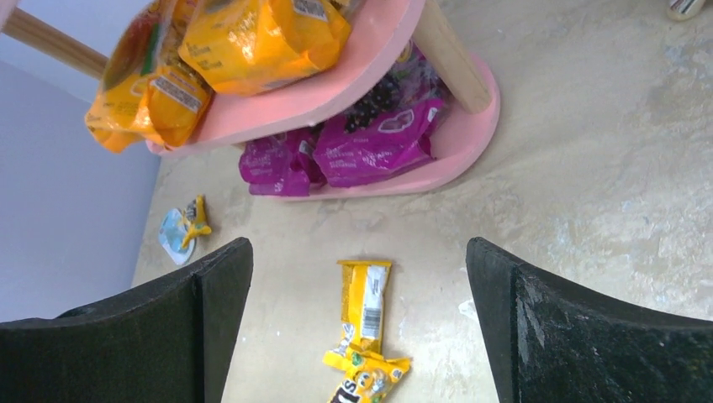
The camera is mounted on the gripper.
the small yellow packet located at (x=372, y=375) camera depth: 35.0 cm.
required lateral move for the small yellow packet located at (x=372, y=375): Right.
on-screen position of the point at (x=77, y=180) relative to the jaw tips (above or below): Above.
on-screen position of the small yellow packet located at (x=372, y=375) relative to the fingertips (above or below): Below.
